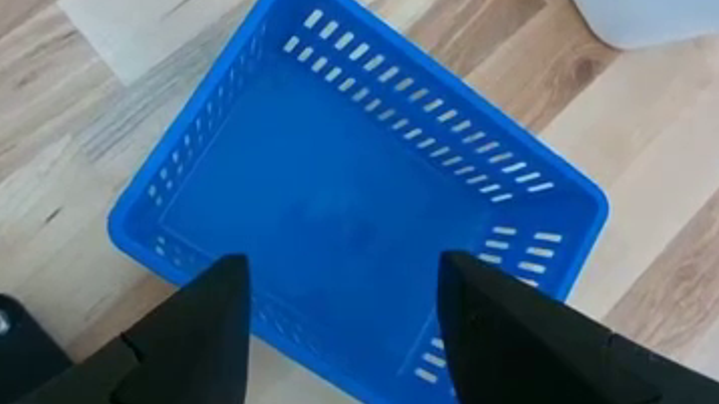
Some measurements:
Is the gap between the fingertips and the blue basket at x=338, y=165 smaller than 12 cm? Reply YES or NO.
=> NO
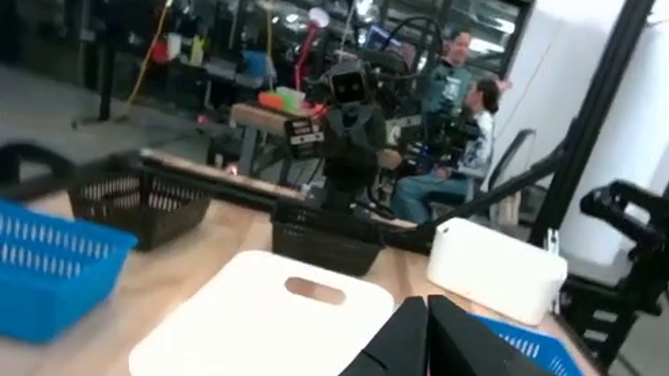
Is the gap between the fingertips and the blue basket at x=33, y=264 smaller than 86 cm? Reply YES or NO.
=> YES
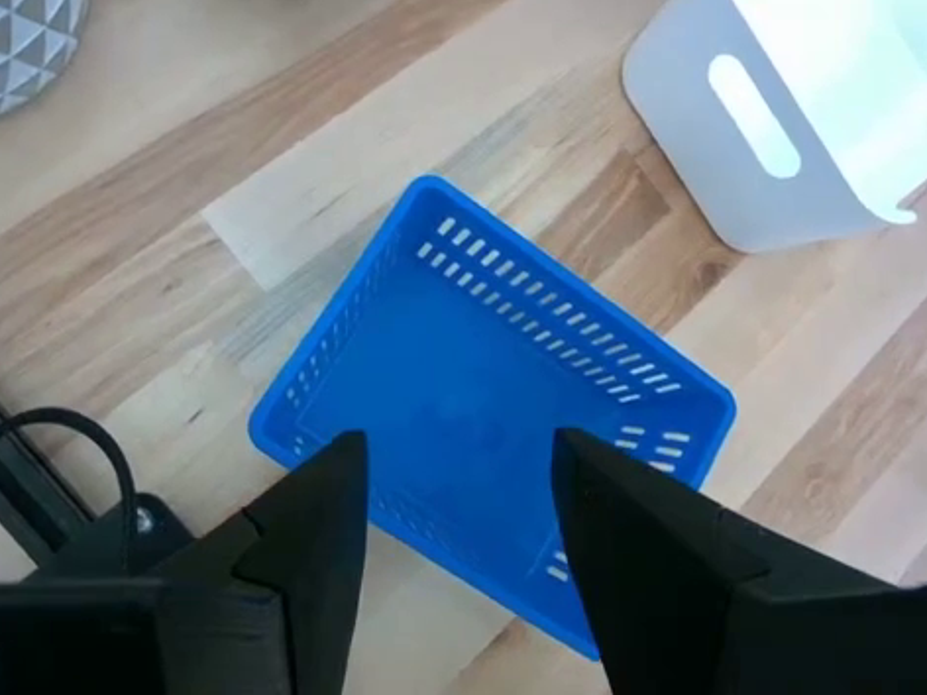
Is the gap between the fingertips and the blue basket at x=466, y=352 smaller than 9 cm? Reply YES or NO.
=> NO
